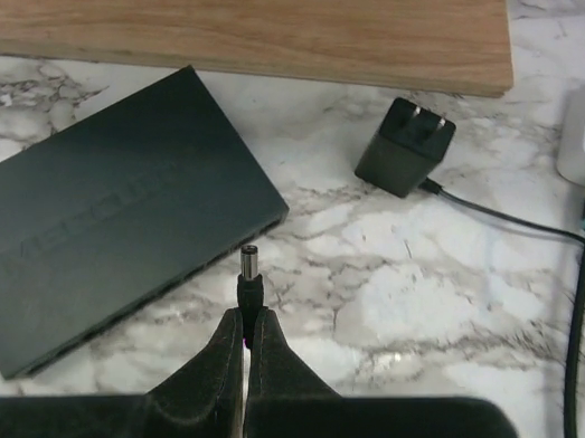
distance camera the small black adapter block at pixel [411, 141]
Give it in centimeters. 21.4 cm
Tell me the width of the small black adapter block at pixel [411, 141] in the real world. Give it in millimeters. 34 mm
